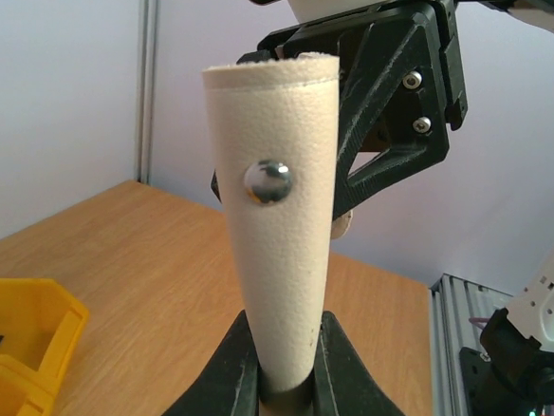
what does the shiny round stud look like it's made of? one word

Metal

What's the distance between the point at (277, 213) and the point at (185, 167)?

847 mm

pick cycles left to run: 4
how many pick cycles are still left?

There are 4 pick cycles left.

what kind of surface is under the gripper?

It's a brown wood-look tabletop with pale walls behind it.

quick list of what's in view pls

cream tapered piece, black gripper parts, yellow bin, table

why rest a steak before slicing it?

so it keeps its juices

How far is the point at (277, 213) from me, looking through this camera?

55 mm

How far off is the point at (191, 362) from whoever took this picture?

477 mm

